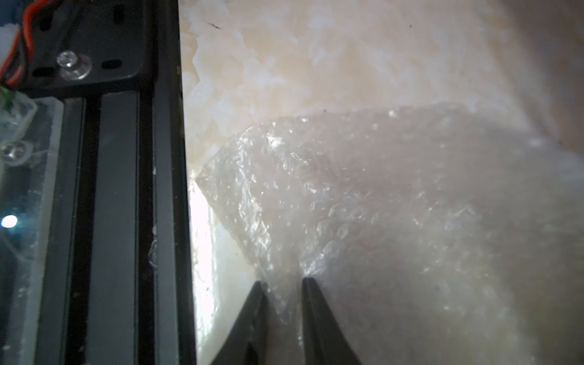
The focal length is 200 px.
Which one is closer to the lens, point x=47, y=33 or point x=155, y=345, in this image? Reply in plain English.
Point x=155, y=345 is closer.
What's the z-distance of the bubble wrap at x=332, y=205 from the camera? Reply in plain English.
The depth is 0.110 m.
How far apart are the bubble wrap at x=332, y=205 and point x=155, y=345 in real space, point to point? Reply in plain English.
I'd say 0.103 m.
